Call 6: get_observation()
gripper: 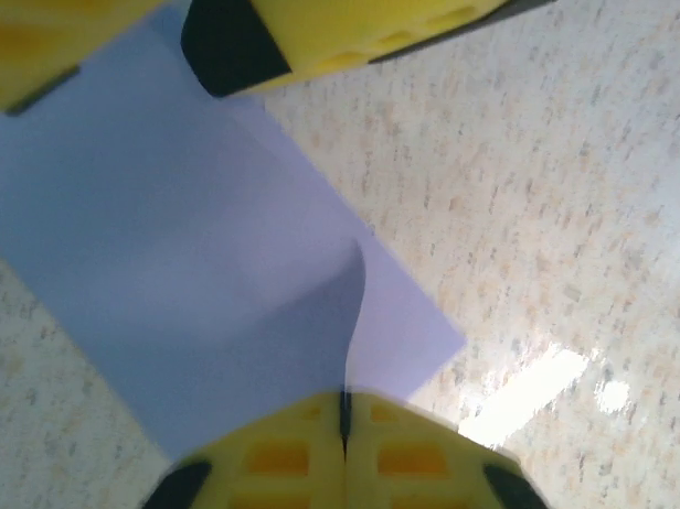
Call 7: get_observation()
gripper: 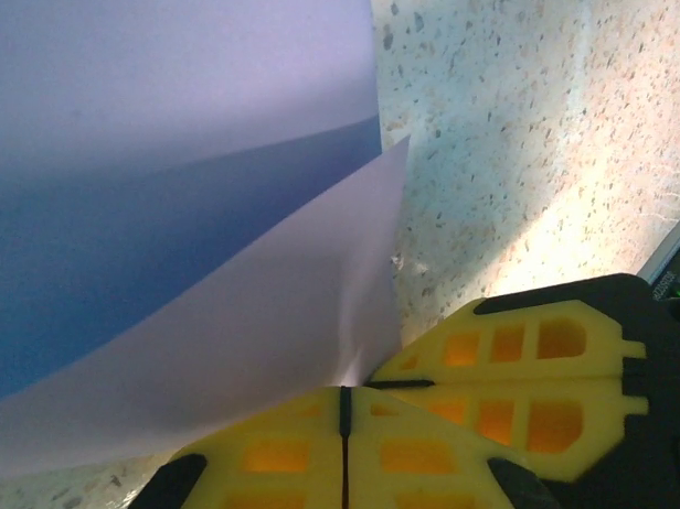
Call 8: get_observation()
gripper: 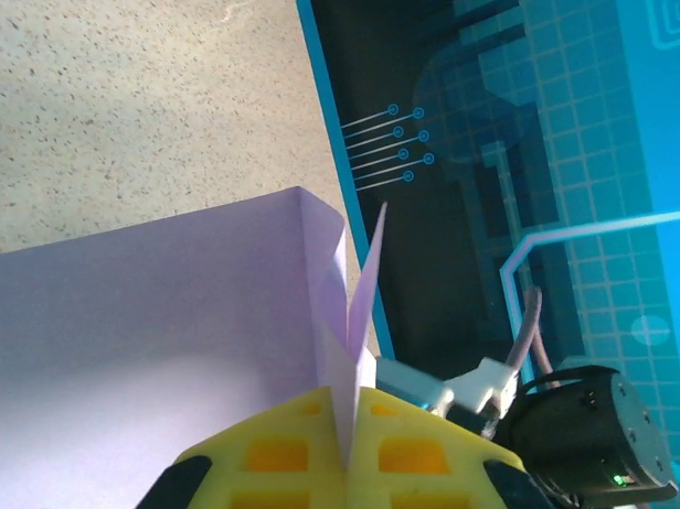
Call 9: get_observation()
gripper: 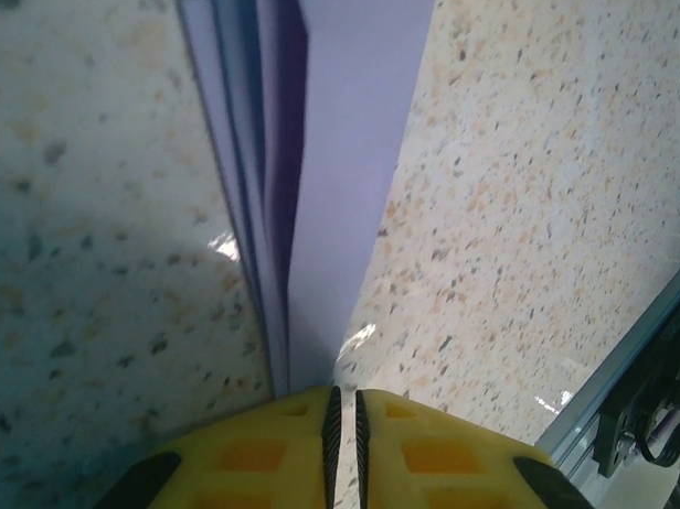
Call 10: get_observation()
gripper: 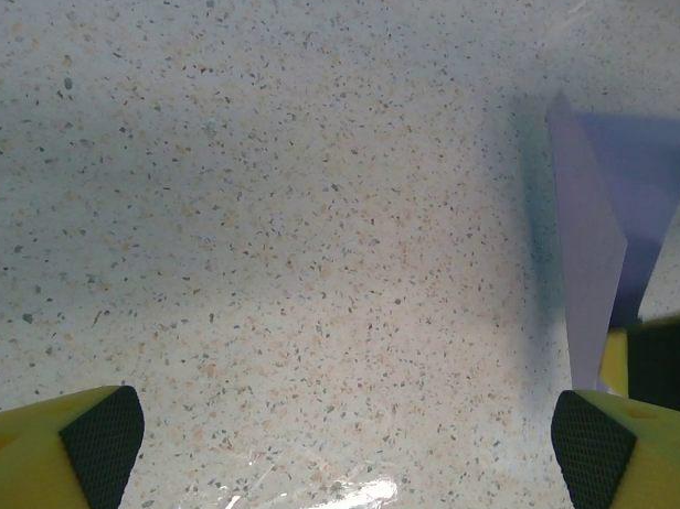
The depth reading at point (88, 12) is 0.20 meters.
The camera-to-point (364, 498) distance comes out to 0.22 meters.
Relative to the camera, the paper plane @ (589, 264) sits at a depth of 0.25 meters.
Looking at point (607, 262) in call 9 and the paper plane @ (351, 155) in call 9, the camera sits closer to the paper plane @ (351, 155) in call 9.
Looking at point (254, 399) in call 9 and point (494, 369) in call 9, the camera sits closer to point (254, 399) in call 9.
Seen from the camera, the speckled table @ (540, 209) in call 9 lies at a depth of 0.13 meters.
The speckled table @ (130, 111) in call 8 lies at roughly 0.37 meters from the camera.
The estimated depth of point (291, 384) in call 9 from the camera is 0.08 meters.
